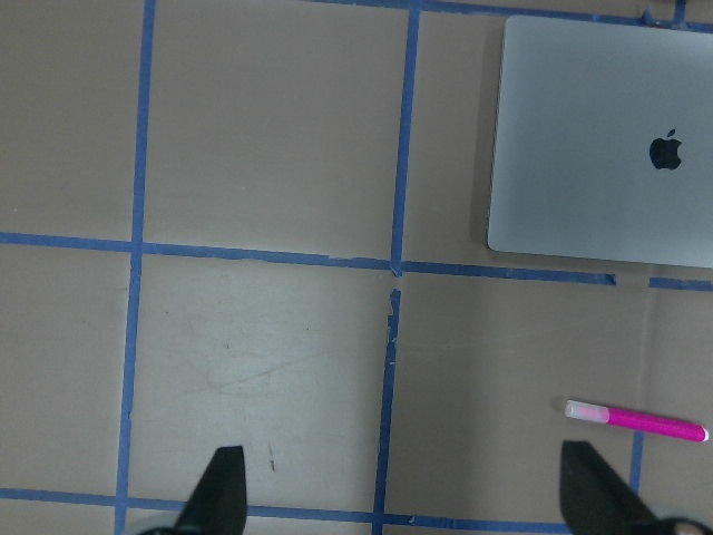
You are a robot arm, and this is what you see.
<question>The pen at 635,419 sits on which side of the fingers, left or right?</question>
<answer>right</answer>
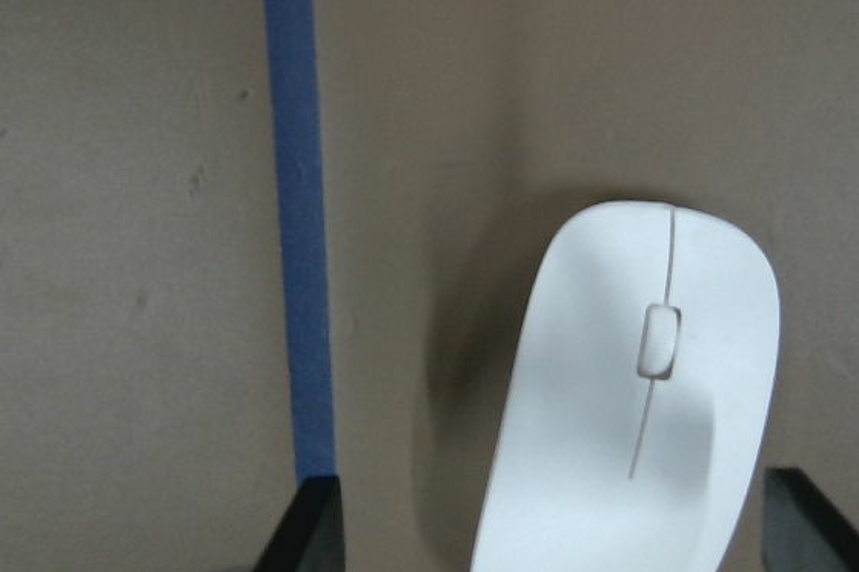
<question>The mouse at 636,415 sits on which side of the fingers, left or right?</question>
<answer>right</answer>
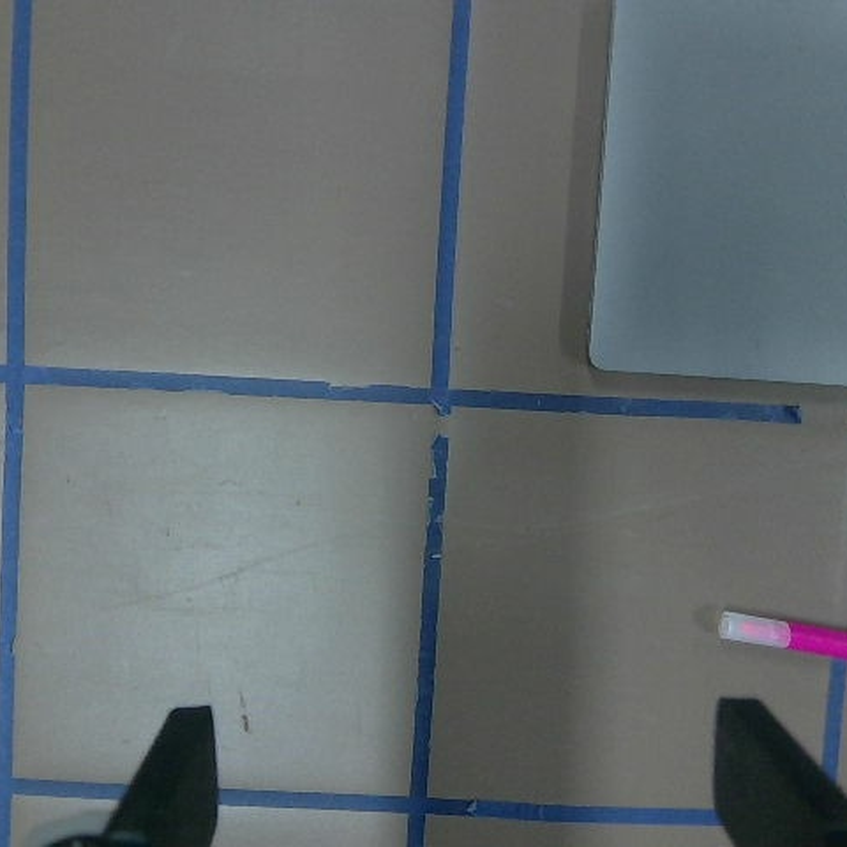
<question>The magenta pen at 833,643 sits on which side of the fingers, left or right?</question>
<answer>right</answer>
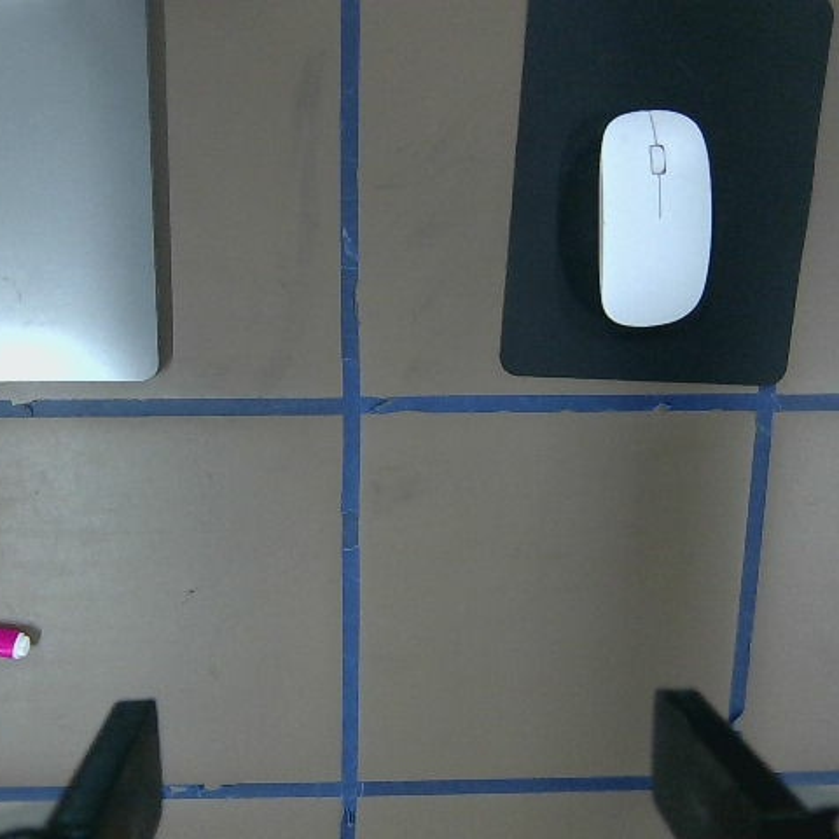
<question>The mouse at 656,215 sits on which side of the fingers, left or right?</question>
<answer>right</answer>
